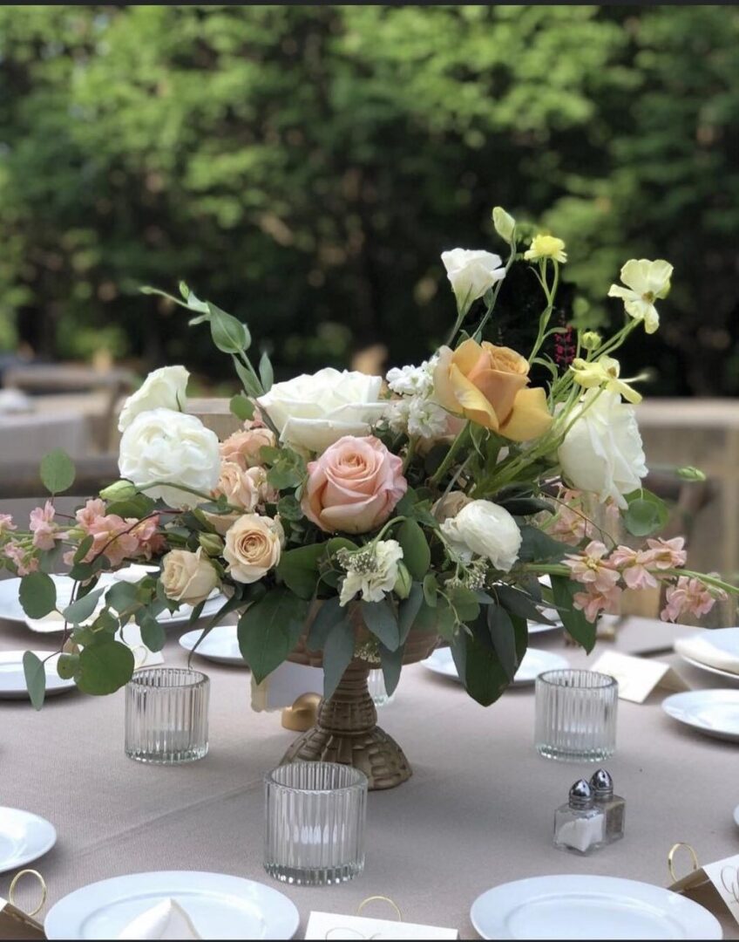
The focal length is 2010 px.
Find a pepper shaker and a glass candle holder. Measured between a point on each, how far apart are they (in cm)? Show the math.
Pepper shaker: at (579, 822), depth ~ 150.7 cm
Glass candle holder: at (315, 822), depth ~ 143.0 cm
Gap in the image plane ~ 19.7 cm
Depth gap = 150.7 - 143.0 = 7.7 cm
Total distance = sqrt(gap in the image plane**2 + depth gap**2) = sqrt(19.7**2 + 7.7**2) = 21.2 cm
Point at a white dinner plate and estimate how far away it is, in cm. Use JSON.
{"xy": [523, 672], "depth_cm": 194.2}
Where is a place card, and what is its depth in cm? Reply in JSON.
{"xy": [638, 675], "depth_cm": 193.3}
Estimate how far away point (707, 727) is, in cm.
177.2
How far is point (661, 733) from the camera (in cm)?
180.5
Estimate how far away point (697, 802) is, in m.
1.62
